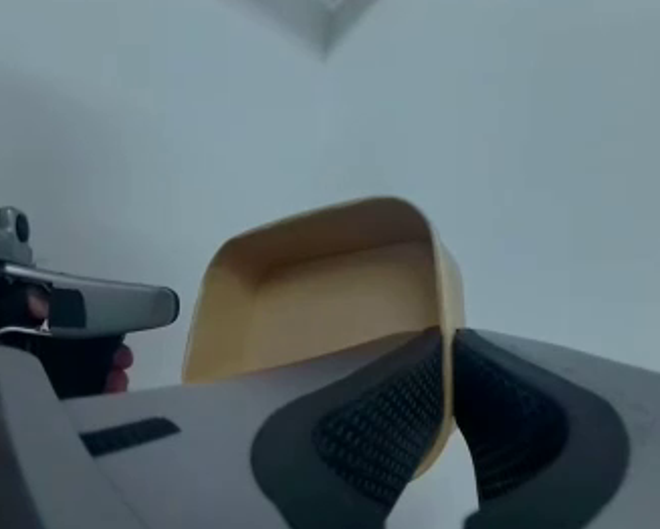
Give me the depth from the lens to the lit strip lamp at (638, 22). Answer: This image doesn't seem to have a lit strip lamp in it.
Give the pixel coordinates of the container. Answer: (317, 287)
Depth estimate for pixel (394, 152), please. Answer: About 22.1 inches from the camera.
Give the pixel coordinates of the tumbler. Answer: I can't tell, because I don't see any tumbler.
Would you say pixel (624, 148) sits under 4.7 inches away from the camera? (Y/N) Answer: N.
